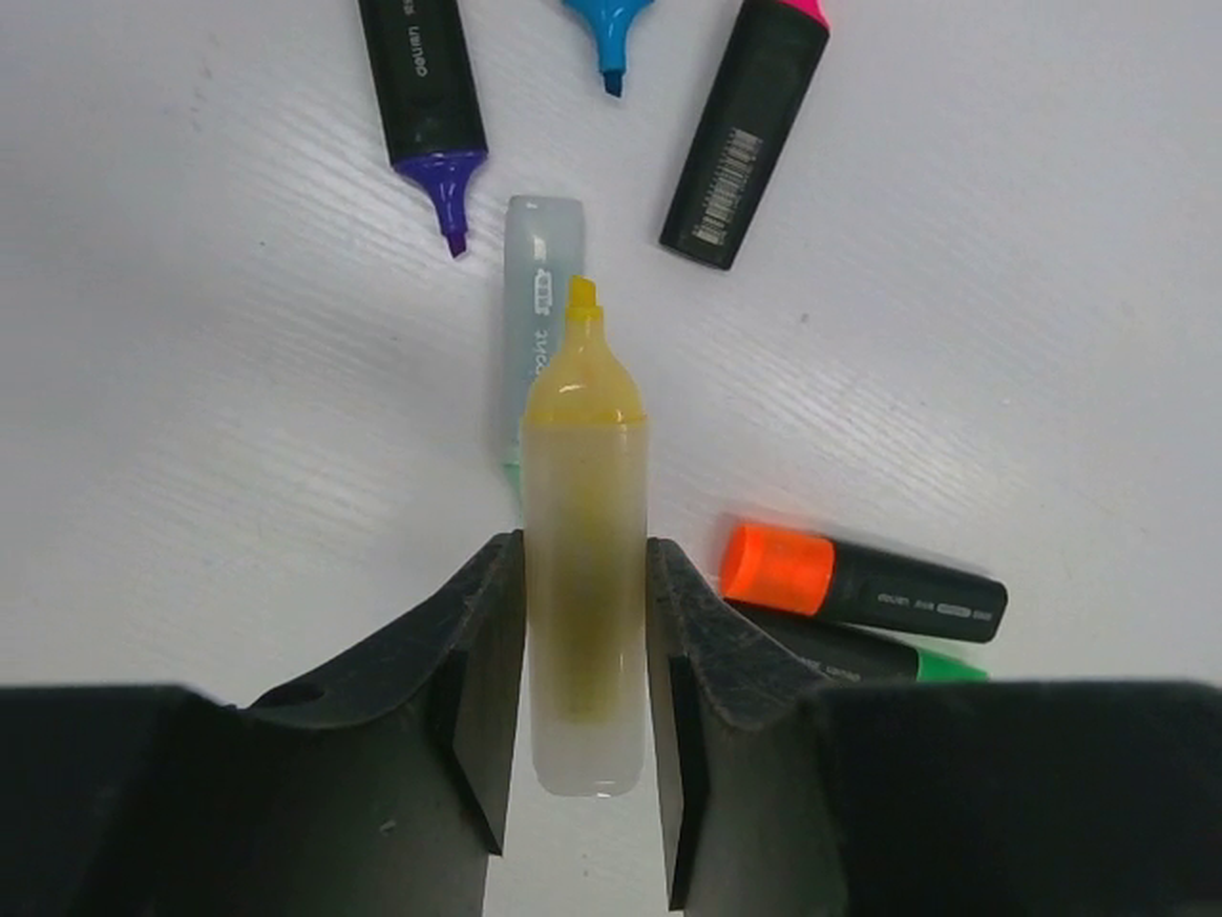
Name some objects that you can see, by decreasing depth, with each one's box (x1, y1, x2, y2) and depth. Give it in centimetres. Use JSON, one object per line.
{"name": "black orange highlighter", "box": [720, 523, 1008, 644], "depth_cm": 24.5}
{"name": "black purple highlighter", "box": [661, 0, 831, 269], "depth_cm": 21.2}
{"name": "black purple highlighter", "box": [359, 0, 489, 258], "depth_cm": 20.0}

